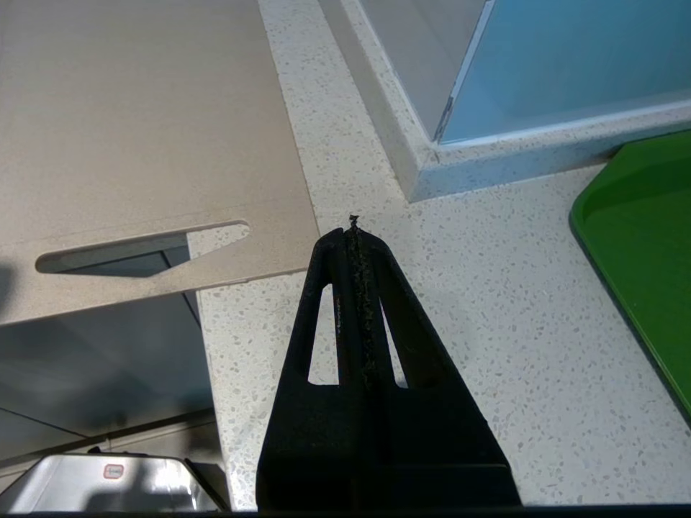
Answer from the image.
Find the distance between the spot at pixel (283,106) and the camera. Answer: 41.1 cm
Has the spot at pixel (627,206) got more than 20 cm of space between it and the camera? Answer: yes
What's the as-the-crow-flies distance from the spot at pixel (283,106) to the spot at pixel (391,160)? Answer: 10.9 cm
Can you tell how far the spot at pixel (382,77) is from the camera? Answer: 37.4 cm
